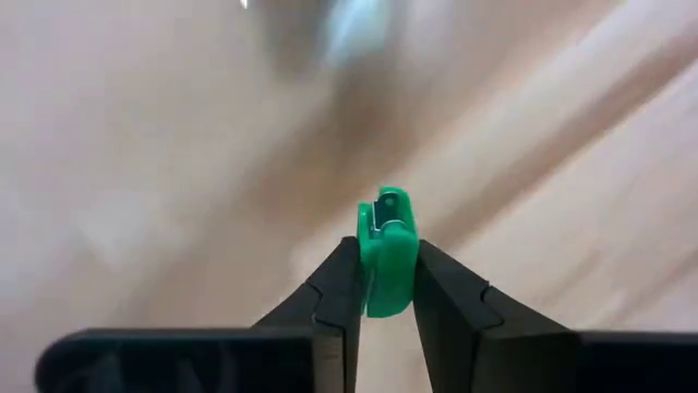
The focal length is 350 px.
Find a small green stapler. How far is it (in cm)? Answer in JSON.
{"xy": [387, 219], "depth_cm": 8.8}
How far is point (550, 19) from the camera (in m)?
0.130
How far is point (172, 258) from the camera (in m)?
0.130
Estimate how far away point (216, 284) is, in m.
0.136
